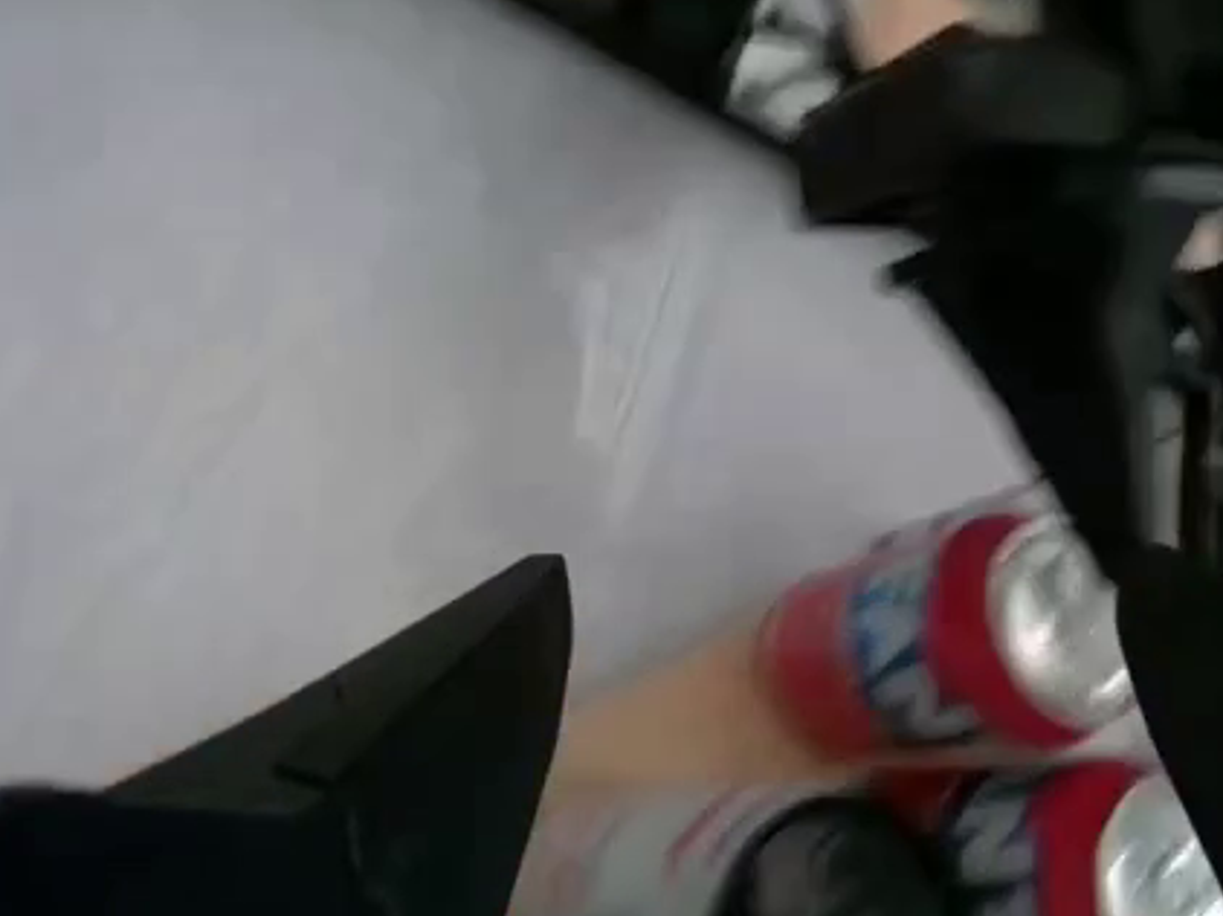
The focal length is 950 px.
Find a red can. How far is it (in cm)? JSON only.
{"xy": [937, 647], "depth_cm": 24.6}
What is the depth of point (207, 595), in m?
0.30
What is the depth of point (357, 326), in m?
0.34
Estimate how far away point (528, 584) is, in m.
0.09
